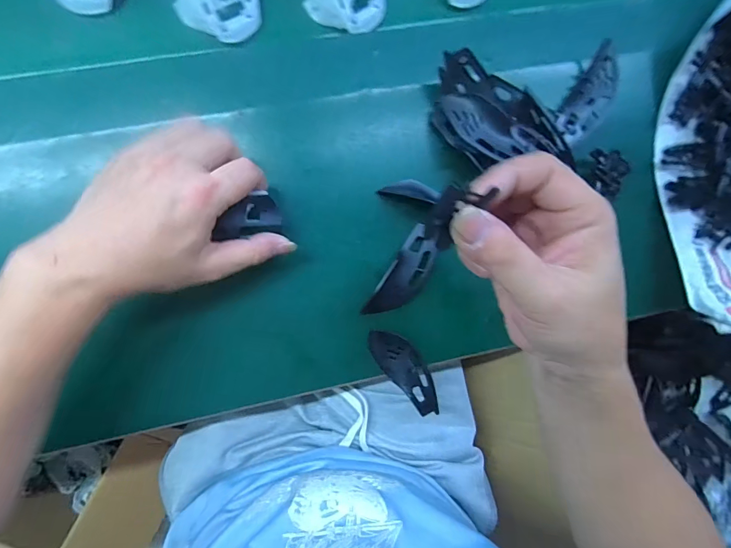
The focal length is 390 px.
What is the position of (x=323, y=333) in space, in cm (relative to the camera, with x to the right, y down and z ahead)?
(-3.7, 5.3, 34.8)

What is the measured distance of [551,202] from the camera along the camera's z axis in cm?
20.0

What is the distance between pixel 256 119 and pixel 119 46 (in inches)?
4.88

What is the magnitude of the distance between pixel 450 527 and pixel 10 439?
0.33 metres

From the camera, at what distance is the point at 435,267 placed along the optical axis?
0.35 metres

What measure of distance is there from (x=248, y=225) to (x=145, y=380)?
16.8cm

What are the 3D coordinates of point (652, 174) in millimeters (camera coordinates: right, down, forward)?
(282, -98, 384)

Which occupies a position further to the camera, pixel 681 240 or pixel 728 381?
pixel 728 381

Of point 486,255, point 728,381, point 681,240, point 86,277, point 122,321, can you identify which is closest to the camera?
point 486,255

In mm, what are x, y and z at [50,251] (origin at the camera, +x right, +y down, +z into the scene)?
(-184, -13, 230)

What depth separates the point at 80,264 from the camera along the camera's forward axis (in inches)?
9.07

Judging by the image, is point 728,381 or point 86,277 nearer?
point 86,277

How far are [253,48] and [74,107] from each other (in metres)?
0.15

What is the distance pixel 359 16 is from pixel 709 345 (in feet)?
1.79

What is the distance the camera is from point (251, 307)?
34.1cm

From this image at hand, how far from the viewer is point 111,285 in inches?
9.41

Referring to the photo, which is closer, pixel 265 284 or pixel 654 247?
pixel 265 284

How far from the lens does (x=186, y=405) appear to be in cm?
34.9

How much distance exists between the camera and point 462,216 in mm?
186

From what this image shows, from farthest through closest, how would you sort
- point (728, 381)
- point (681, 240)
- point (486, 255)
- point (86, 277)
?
1. point (728, 381)
2. point (681, 240)
3. point (86, 277)
4. point (486, 255)

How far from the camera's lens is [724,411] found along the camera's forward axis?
0.52m

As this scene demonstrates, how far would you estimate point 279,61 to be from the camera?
335 mm

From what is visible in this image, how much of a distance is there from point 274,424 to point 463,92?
37.8cm
